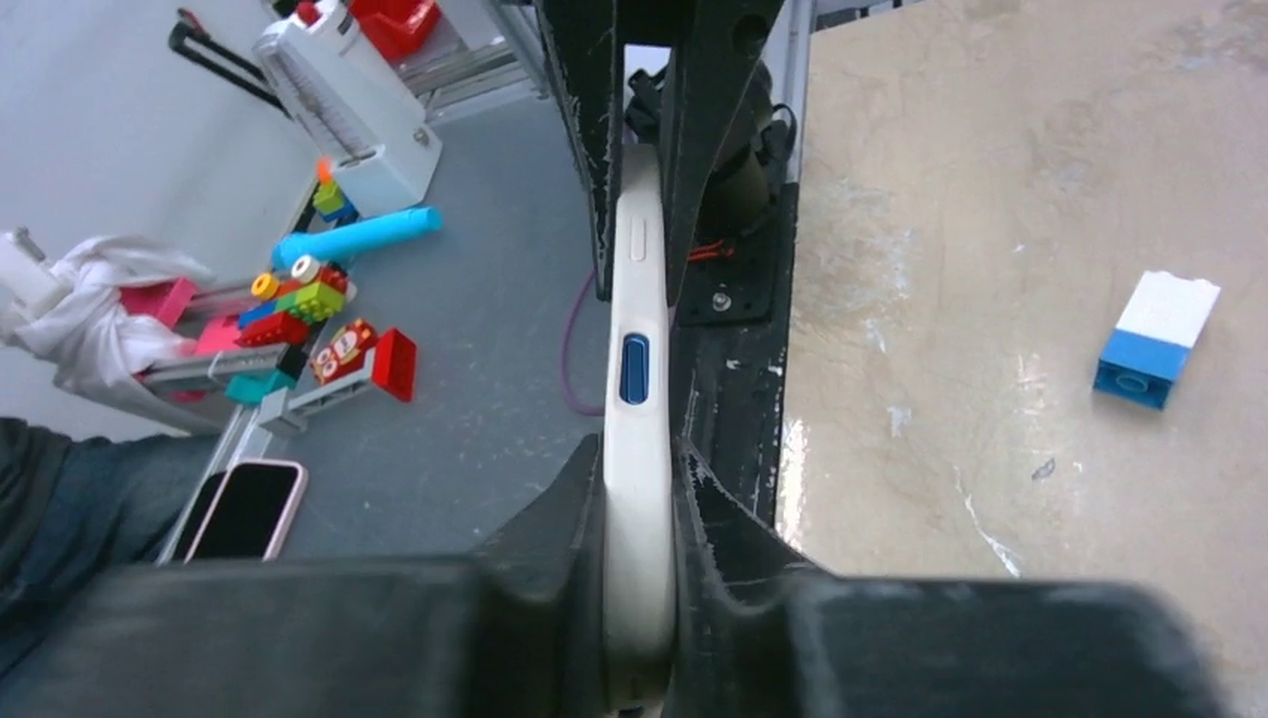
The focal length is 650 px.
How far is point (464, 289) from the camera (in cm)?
61.8
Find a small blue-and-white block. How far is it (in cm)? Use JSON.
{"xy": [1150, 343], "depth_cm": 31.1}
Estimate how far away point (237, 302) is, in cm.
77.9
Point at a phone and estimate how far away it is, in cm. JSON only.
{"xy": [244, 527], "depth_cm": 54.8}
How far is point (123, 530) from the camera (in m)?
0.764
